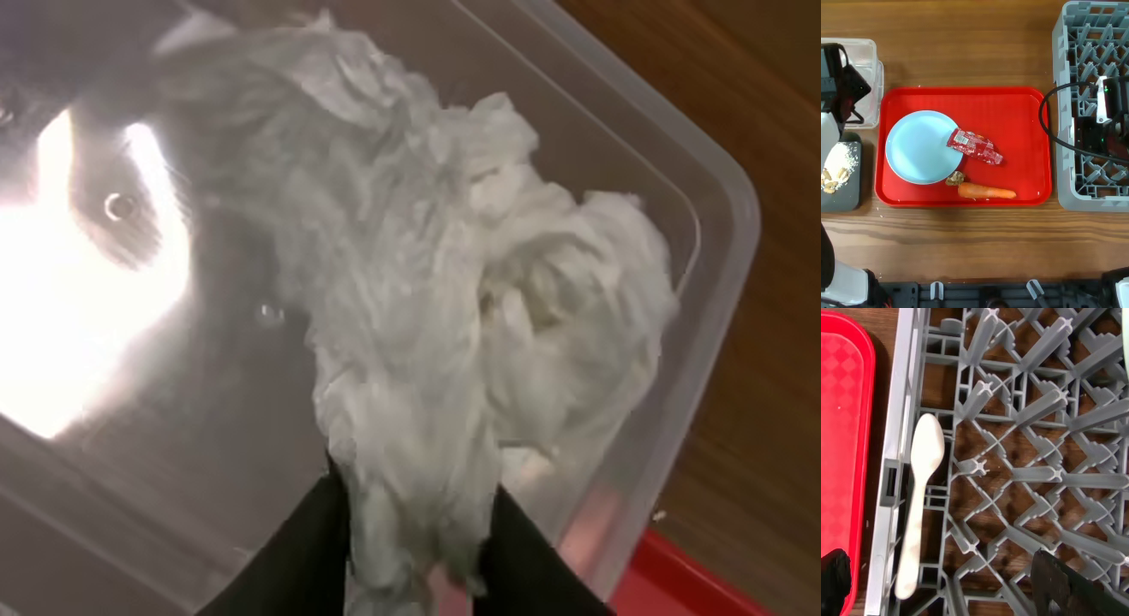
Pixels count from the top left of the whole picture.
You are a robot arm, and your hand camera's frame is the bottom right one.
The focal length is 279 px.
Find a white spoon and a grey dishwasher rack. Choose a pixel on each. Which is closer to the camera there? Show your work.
White spoon: pixel (918, 496), depth ≈ 23.5 cm
Grey dishwasher rack: pixel (1054, 480), depth ≈ 19.0 cm
Depths: 19.0 < 23.5
Closer: grey dishwasher rack
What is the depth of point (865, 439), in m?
0.255
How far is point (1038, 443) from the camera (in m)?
0.268
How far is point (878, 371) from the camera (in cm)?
27.6
